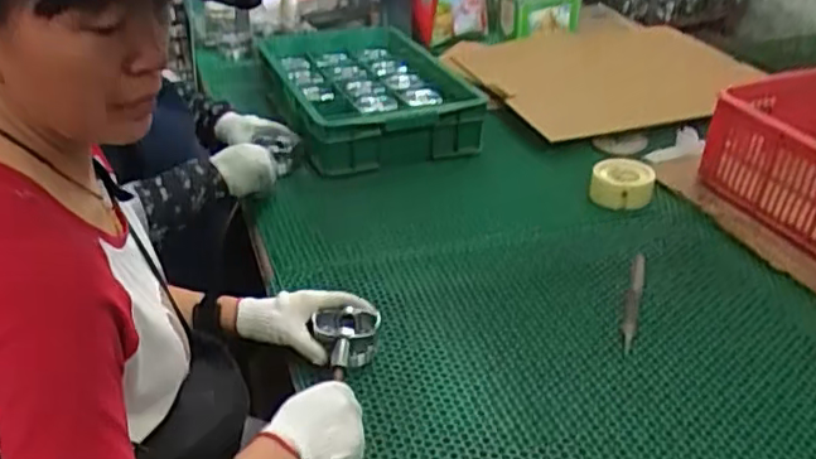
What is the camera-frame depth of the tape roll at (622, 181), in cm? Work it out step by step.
Opposite edges: (589, 184), (655, 184)
Physical size across the line of sight: about 10.9 cm
Size in pixels = 655 - 589 = 66 px
Focal length: about 740 px
Distance from the camera = focal length * physical size / size in pixels = 740 * 10.9 / 66 = 122.2 cm
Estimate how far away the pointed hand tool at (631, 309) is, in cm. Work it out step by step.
Opposite edges: (641, 252), (624, 353)
Physical size across the line of sight: about 14.0 cm
Size in pixels = sqrt((641 - 624)^2 + (353 - 252)^2) = 102 px
Distance from the camera = focal length * physical size / size in pixels = 740 * 14.0 / 102 = 101.6 cm
